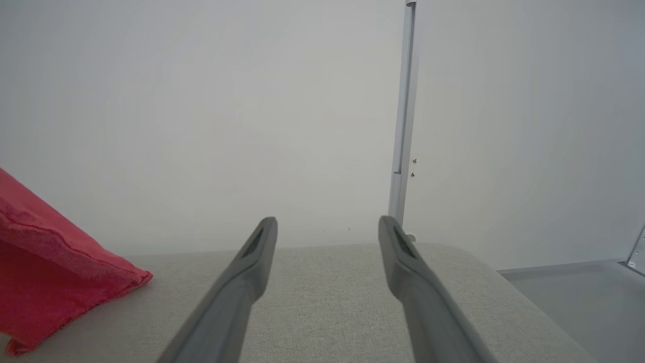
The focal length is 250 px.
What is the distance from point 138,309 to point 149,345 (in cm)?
7.1

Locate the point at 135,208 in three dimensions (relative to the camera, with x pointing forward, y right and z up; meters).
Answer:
(0.563, -0.423, -0.063)

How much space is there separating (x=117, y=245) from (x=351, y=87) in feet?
2.166

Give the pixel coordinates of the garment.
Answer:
[56, 272]

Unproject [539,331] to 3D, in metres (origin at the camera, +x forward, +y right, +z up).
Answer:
(0.298, 0.271, -0.187)

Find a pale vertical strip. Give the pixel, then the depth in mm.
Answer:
(403, 126), 623 mm

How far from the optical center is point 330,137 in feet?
1.957

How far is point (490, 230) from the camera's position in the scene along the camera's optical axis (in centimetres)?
75.8

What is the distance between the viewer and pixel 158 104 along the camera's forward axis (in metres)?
0.517

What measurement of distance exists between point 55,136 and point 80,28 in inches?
8.76

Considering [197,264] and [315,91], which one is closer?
[197,264]

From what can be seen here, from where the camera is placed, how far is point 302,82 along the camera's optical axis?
1.818 feet

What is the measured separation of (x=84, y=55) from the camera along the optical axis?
47.3cm

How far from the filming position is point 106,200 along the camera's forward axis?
0.548 metres

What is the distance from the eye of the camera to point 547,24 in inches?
24.37

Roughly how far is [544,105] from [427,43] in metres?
0.402

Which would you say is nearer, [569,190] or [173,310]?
[173,310]

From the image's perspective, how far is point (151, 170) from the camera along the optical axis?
0.547m
